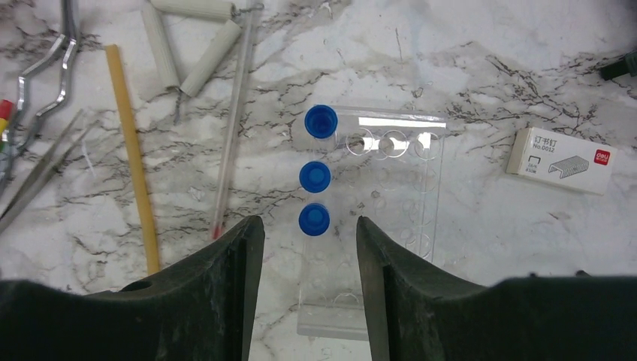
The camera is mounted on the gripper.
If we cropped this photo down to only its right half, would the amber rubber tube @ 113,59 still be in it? no
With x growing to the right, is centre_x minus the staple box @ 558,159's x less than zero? yes
